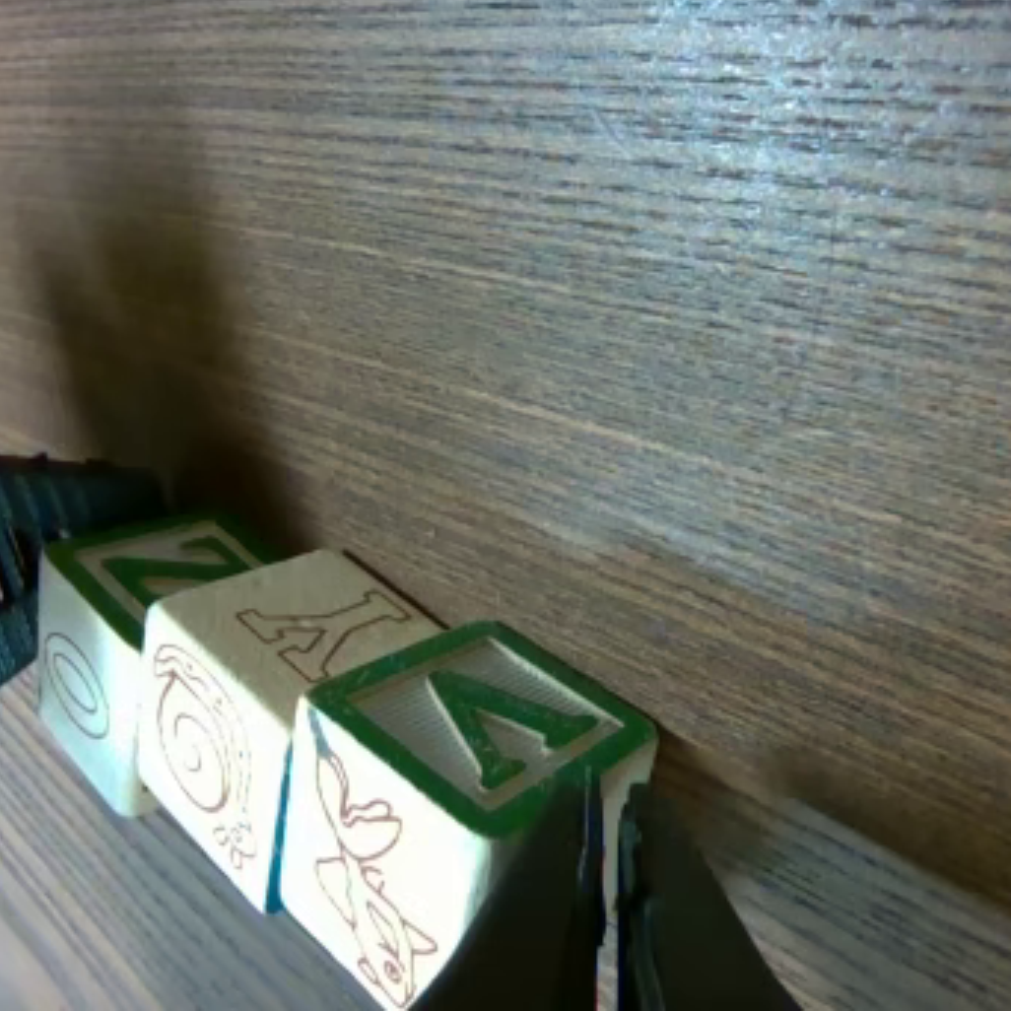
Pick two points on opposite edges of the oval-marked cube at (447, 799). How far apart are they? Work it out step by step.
Physical size ≈ 4.4 cm
Opposite edges: (282, 891), (621, 704)
Apparent size = √((621 - 282)² + (891 - 704)²) = 387 px
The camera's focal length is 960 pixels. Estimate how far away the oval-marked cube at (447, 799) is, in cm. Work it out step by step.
Depth = focal length · physical size / apparent size = 960 · 4.4 / 387 = 10.9 cm
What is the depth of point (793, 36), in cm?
8.8
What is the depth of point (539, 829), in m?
0.081
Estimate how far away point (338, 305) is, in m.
0.134
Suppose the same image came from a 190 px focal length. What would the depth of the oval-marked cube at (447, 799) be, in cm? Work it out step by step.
Depth = focal length · physical size / apparent size = 190 · 4.4 / 387 = 2.2 cm
